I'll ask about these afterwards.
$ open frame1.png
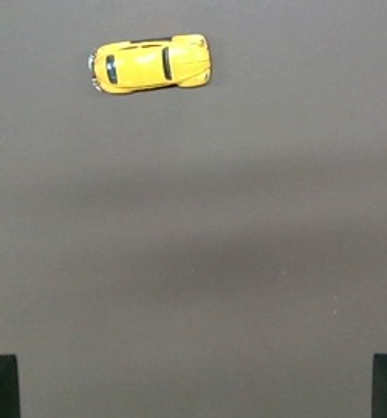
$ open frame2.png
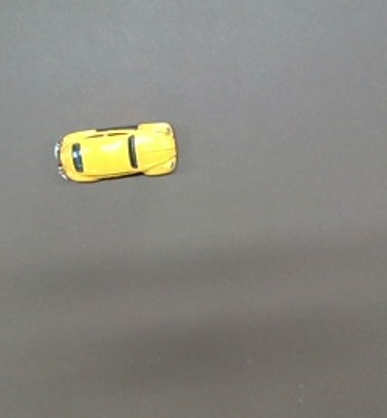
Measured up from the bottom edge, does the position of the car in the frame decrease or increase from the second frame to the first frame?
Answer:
Increase.
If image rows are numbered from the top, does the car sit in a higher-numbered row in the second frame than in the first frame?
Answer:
Yes.
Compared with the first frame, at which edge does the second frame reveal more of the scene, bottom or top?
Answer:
Top.
